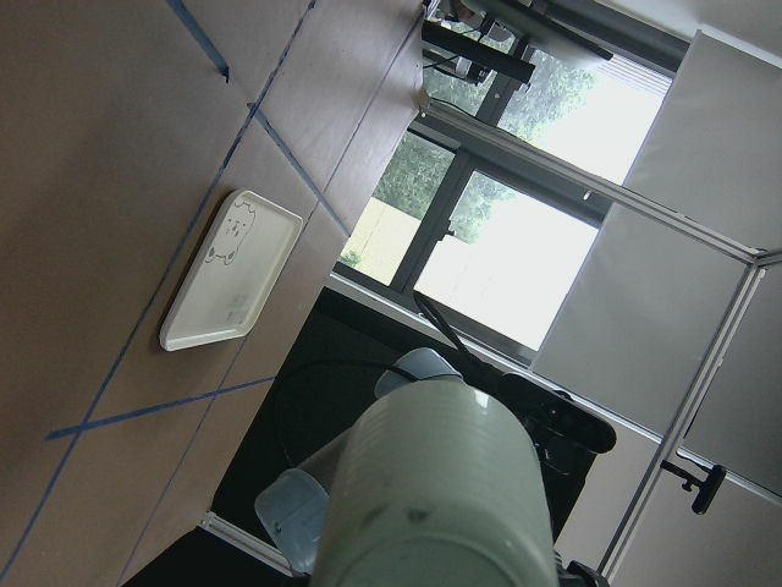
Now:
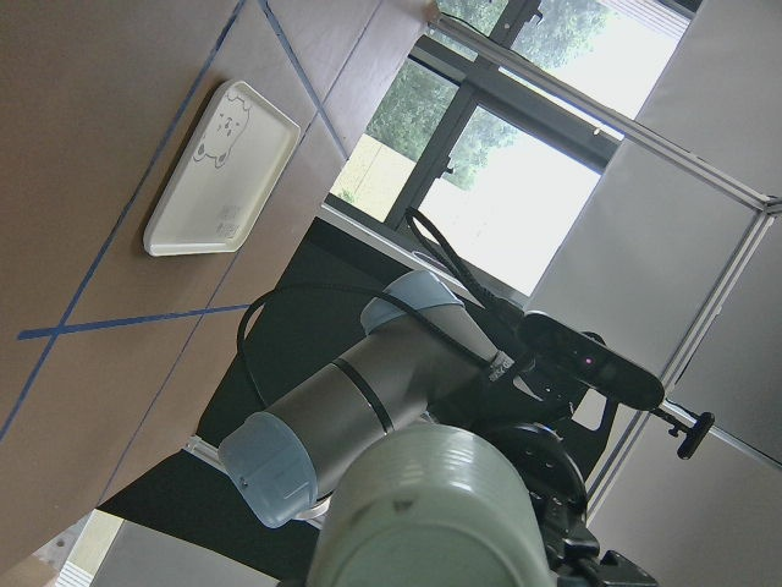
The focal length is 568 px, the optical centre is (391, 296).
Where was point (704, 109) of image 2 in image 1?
[693, 162]
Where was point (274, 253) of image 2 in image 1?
[282, 330]
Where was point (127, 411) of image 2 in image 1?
[145, 495]
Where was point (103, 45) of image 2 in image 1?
[124, 183]
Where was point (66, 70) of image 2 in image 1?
[93, 208]
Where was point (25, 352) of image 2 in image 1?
[51, 451]
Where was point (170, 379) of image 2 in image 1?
[185, 460]
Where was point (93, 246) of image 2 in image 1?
[114, 349]
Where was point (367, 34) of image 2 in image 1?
[361, 128]
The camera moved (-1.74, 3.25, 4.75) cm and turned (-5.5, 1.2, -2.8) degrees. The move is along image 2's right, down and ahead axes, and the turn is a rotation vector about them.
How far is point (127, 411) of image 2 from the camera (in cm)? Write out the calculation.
Match in image 1: (145, 495)
Lens distortion: small
With the camera's turn undone = (145, 495) rotated by (5.5, -1.2, 2.8) degrees = (130, 425)
Parallax in y = 425 - 411 = 14 px
Pixels from centre = 425 - 296 = 129 px
Depth = (focal length × move down - pixels from centre × move ahead) / parallax = (568 × 3.25 - 129 × 4.75) / 14 = (1846 - 612.75) / 14 = 1233.25 / 14 = 88.1 cm
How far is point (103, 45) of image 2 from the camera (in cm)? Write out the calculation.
Match in image 1: (124, 183)
Lens distortion: small
With the camera's turn undone = (124, 183) rotated by (5.5, -1.2, 2.8) degrees = (110, 110)
Parallax in y = 110 - 45 = 65 px
Pixels from centre = 110 - 296 = -186 px
Depth = (focal length × move down - pixels from centre × move ahead) / parallax = (568 × 3.25 - (-186) × 4.75) / 65 = (1846 - (-883.5)) / 65 = 2729.5 / 65 = 42.0 cm
